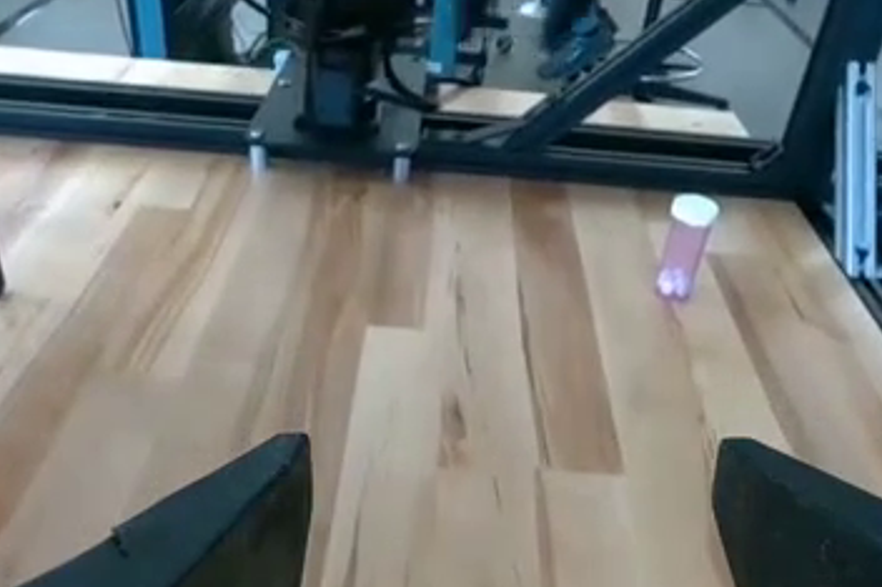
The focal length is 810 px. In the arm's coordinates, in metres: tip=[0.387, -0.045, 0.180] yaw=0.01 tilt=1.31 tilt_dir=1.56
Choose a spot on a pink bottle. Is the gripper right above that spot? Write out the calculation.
Pink bottle: pixel (692, 211)
Spot straight below the gripper: below the picture
Offset right in the picture: about 0.139 m
Offset up in the picture: about 0.358 m
Picture right, in the arm's axes = (cos(yaw), sin(yaw)) = (cos(0.01), sin(0.01)) = (1.000, 0.010)
Picture up, in the arm's axes = (-sin(yaw), cos(yaw)) = (-0.010, 1.000)
Move = offset right * picture right + offset up * picture up = 0.139 * (1.000, 0.010) + 0.358 * (-0.010, 1.000) = (0.135, 0.359) m
Target = tip + move = (0.387, -0.045) + (0.135, 0.359) = (0.522, 0.314) m
Distance to move = sqrt(0.135^2 + 0.359^2) = 0.384 m
Lined up (within 0.02 m)? 0.384 >= 0.02, so no
